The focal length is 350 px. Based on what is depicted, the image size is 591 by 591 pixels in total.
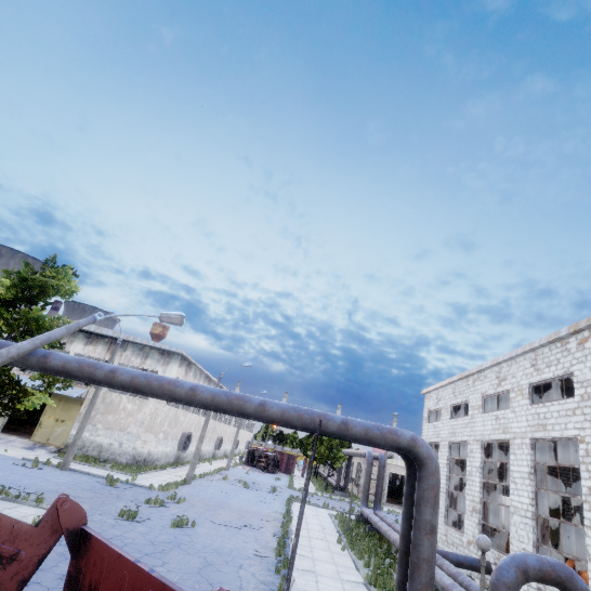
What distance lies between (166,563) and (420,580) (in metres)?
8.45

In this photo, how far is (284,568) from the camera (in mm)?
12927

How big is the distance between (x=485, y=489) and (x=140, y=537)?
57.8 ft

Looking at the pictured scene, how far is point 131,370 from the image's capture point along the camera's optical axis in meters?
9.45

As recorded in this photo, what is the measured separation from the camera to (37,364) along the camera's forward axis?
373 inches

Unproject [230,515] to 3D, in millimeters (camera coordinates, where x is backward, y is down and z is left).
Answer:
(-19663, 12819, 3733)

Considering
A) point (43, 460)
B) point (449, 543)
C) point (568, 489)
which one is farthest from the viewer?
point (568, 489)

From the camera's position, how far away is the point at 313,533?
19.7 meters

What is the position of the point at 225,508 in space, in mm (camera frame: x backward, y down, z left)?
(-21387, 13446, 4325)

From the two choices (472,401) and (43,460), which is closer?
(472,401)

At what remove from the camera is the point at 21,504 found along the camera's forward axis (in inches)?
556

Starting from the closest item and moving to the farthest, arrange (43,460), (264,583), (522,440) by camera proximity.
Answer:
1. (264,583)
2. (522,440)
3. (43,460)

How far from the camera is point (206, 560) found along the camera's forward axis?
483 inches

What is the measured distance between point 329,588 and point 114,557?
11.5 m

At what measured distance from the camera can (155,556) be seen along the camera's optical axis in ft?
38.2

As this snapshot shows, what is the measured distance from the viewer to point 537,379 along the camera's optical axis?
1551 centimetres

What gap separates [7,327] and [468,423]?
80.3 ft

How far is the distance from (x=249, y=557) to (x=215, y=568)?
2.21 metres

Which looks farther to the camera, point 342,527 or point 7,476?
point 342,527

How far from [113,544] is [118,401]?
29.6 metres

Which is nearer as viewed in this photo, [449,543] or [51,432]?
[449,543]

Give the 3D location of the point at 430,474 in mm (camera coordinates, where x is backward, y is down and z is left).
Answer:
(-8286, 4503, -3379)

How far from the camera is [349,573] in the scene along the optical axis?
548 inches
